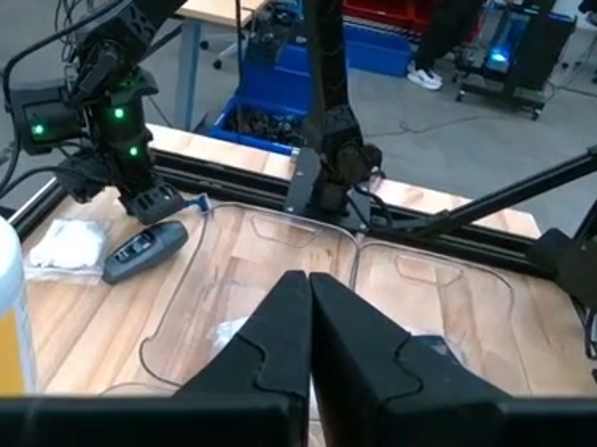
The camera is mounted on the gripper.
Comparing pixel (532, 59) and pixel (341, 260), the smaller distance from the camera belongs to pixel (341, 260).
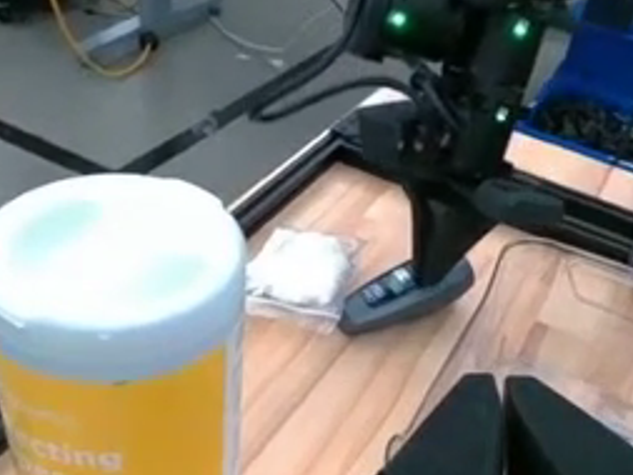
Comparing pixel (494, 21) and pixel (128, 158), the smaller distance from the camera belongs to pixel (494, 21).
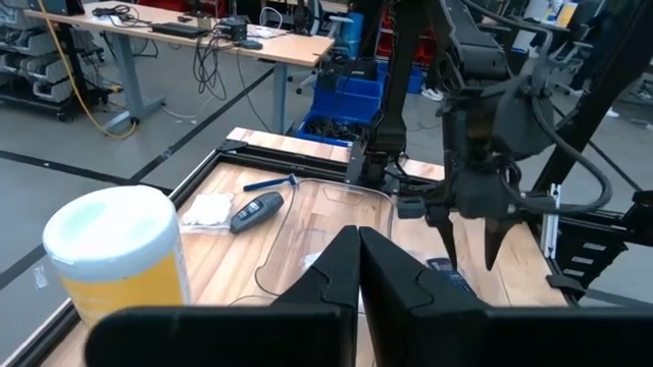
Comparing pixel (604, 283) and pixel (111, 238), the smaller distance from the camera belongs to pixel (111, 238).
